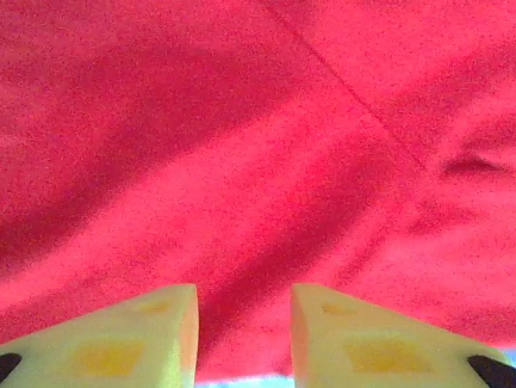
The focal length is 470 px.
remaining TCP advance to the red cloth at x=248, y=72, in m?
Roughly 0.075 m.
